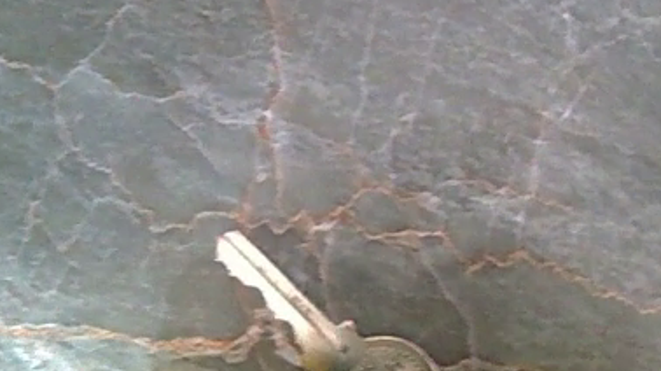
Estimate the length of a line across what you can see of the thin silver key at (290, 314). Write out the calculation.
Actual size ≈ 2.5 cm
Edge pixels: (215, 253), (353, 366)
Size in pixels = √((353 - 215)² + (366 - 253)²) = 178 px
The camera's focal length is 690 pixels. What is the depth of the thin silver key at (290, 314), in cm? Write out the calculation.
Distance = focal length × actual size / size in pixels = 690 × 2.5 / 178 = 9.7 cm
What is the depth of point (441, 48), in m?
0.097
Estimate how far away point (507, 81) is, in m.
0.096
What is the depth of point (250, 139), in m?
0.098
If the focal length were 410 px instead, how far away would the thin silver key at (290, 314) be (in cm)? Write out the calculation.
Distance = focal length × actual size / size in pixels = 410 × 2.5 / 178 = 5.8 cm
